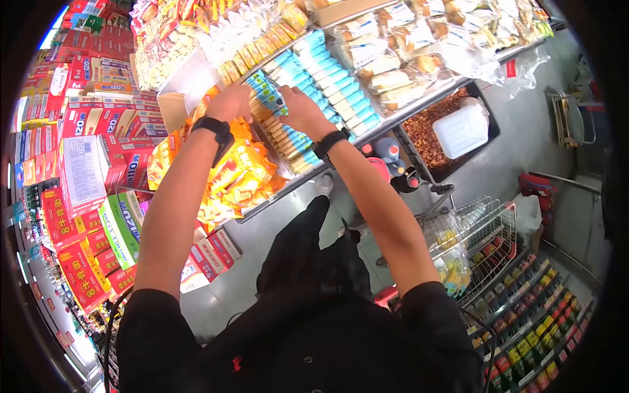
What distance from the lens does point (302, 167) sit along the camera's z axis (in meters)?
0.528

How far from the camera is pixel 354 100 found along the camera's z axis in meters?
0.478

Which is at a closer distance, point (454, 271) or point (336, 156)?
point (336, 156)

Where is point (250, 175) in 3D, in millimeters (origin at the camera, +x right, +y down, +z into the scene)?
(-131, -41, 428)

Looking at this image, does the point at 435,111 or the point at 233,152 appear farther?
the point at 435,111

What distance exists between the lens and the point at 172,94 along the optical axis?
25.31 inches

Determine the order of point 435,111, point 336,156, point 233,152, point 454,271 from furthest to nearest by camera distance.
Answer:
point 435,111 → point 454,271 → point 233,152 → point 336,156

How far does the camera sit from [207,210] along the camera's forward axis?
1.573ft

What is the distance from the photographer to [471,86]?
0.766 meters

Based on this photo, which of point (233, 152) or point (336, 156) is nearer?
point (336, 156)

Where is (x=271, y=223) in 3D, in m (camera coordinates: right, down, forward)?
(-0.317, 0.234, 1.620)

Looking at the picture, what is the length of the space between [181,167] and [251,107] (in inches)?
13.02

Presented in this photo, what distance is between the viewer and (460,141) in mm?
718

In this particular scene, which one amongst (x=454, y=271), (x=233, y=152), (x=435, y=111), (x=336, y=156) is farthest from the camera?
(x=435, y=111)

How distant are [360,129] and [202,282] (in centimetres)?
135.1

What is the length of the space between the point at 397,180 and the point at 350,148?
2.898ft

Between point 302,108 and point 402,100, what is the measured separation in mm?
297

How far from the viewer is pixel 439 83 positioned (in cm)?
50.8

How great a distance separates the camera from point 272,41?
1.367ft

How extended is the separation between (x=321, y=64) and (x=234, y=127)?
1.031ft

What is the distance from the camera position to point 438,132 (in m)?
0.803

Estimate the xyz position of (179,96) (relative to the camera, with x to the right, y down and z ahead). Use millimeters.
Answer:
(-580, -435, 678)

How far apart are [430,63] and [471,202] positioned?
0.851 m
